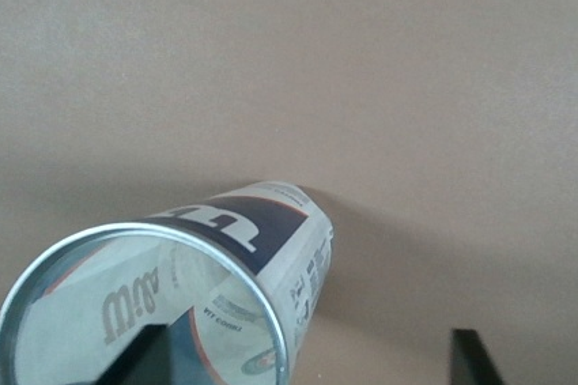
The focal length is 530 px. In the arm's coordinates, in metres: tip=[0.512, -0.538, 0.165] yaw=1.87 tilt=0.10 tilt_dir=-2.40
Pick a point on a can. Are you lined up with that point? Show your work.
Can: at (229, 267)
Going straight down, the gripper lands at: (340, 261)
Offset right in the image ≈ -0.019 m
Offset up in the image ≈ 0.035 m
Image right, in the arm's axes = (cos(yaw), sin(yaw)) = (cos(1.87), sin(1.87)) = (-0.295, 0.956)
Image up, in the arm's axes = (-sin(yaw), cos(yaw)) = (-0.956, -0.295)
Move = offset right × image right + offset up × image up = -0.019 × (-0.295, 0.956) + 0.035 × (-0.956, -0.295) = (-0.028, -0.028) m
Target = tip + move = (0.512, -0.538) + (-0.028, -0.028) = (0.484, -0.566) m
Distance to move = √((-0.028)² + (-0.028)²) = 0.040 m
Lined up (within 0.02 m)? 0.040 ≥ 0.02, so no
